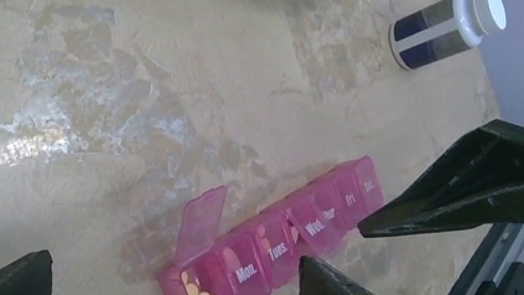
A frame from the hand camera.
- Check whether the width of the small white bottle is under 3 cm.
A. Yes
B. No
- B. No
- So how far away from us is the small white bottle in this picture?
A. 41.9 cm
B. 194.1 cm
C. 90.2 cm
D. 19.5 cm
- A. 41.9 cm
